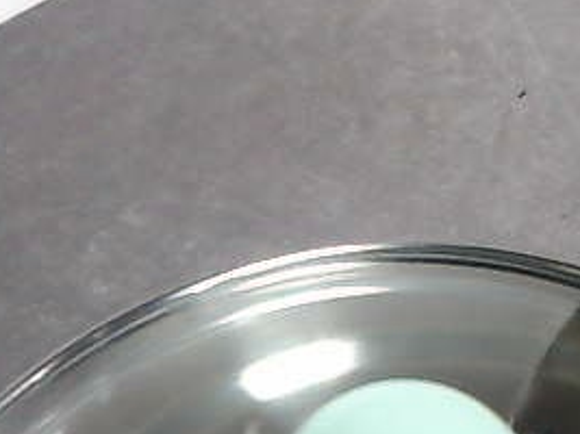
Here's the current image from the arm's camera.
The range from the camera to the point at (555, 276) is 6.7 inches.
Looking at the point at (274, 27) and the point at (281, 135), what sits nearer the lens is the point at (281, 135).
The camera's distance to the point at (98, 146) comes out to 19.3 inches.
